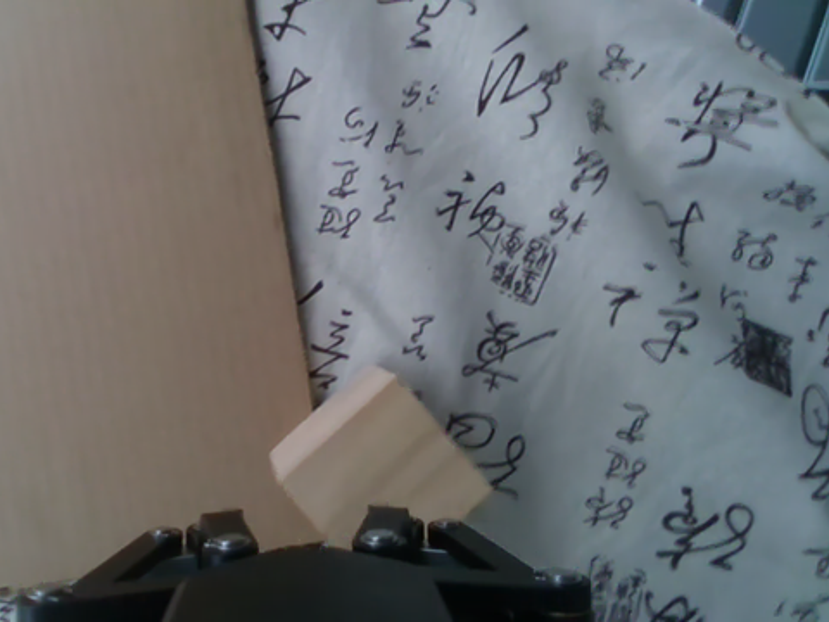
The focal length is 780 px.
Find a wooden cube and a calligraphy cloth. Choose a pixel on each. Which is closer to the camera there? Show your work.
Wooden cube: at (380, 453), depth ~ 29.5 cm
Calligraphy cloth: at (591, 260), depth ~ 35.3 cm
Depths: 29.5 < 35.3
Closer to the camera: wooden cube
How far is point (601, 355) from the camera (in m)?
0.356
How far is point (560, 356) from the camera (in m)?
0.358
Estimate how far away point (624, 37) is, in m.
0.356
